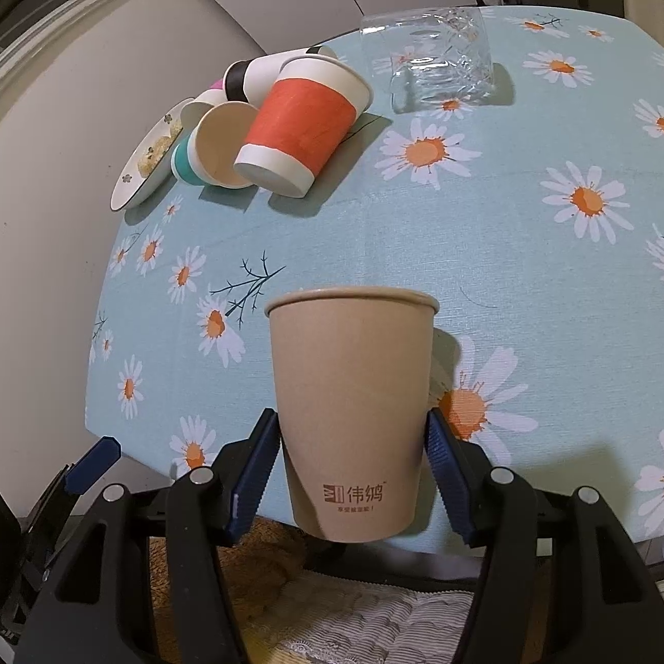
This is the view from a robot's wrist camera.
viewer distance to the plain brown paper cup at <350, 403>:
0.096 meters
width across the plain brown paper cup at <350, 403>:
0.053 meters
